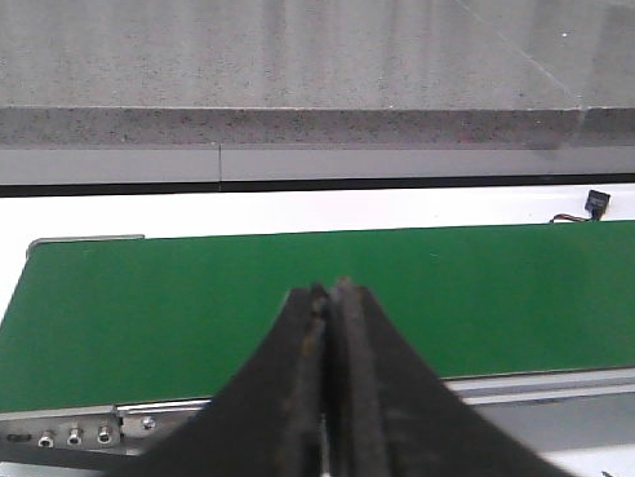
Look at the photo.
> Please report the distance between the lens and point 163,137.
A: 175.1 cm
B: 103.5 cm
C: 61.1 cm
C
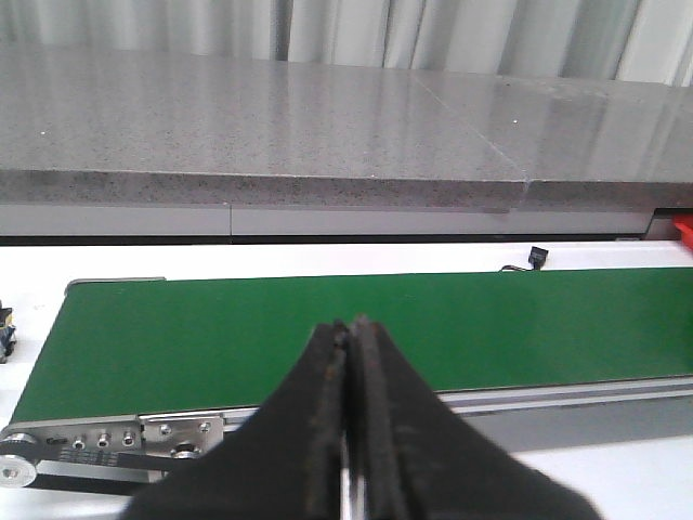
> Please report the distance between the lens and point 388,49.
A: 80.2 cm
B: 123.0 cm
B
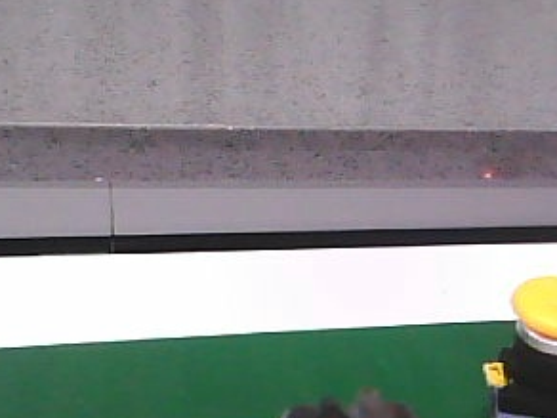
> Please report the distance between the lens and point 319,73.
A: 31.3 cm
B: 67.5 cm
B
